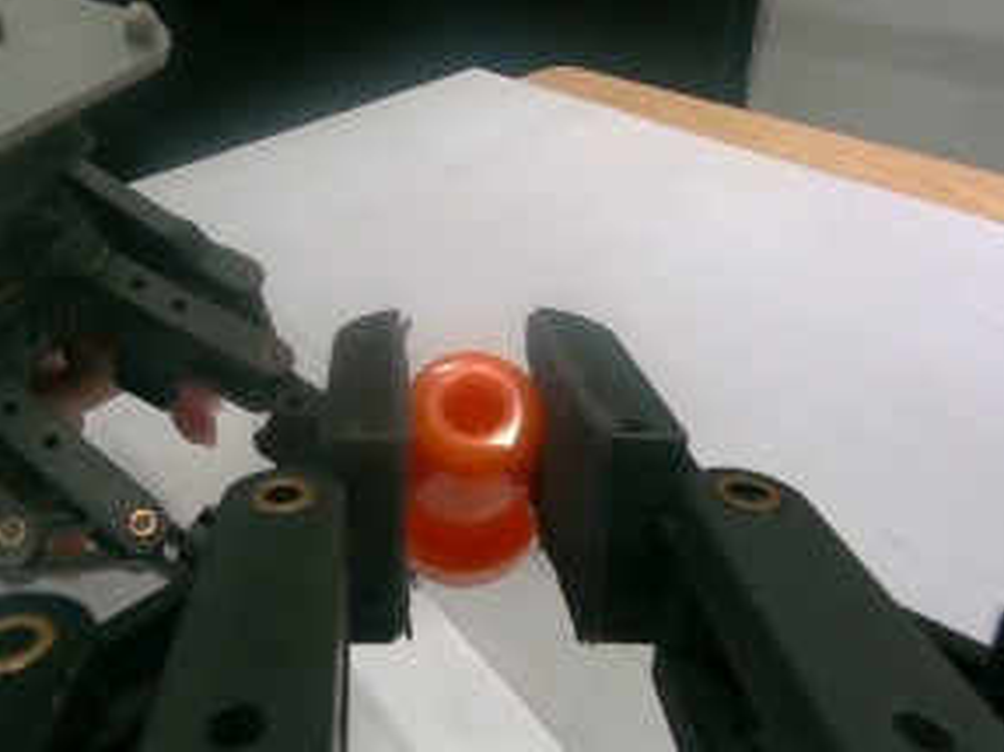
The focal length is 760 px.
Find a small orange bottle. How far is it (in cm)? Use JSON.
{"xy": [474, 452], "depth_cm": 8.9}
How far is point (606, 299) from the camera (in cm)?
34.7
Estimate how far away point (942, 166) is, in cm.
44.7
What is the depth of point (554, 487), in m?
0.086
